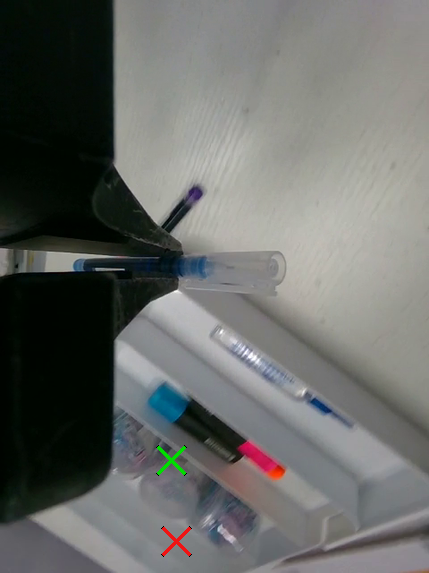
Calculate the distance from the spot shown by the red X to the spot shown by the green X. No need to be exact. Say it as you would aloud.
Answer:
Nineteen centimetres
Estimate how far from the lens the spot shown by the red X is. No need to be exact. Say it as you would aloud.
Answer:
Forty-four centimetres
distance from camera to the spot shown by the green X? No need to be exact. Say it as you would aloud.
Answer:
Thirty-four centimetres
